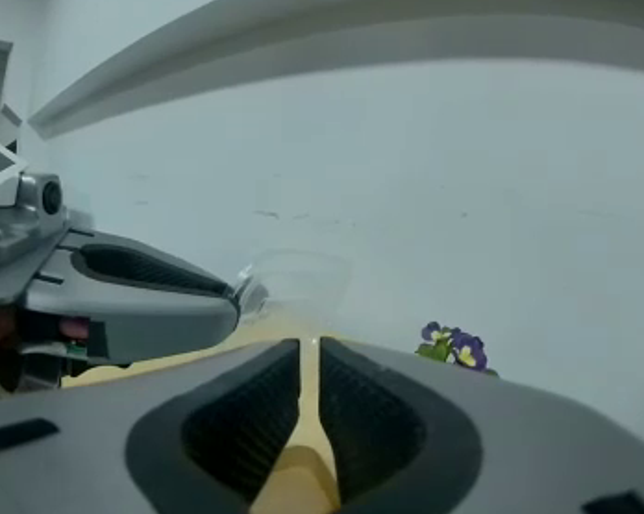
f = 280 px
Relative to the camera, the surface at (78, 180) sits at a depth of 121 centimetres.
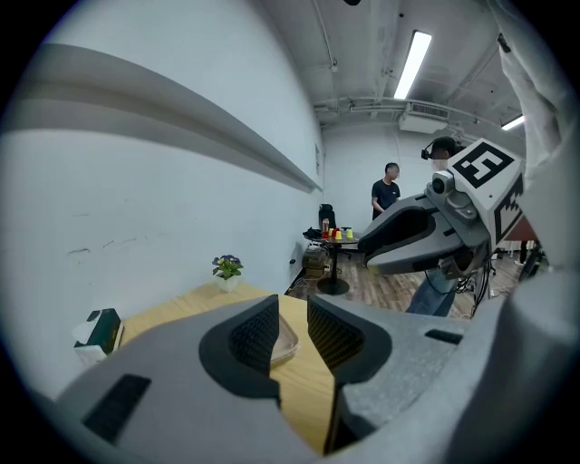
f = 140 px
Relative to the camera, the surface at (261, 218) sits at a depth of 102 centimetres.
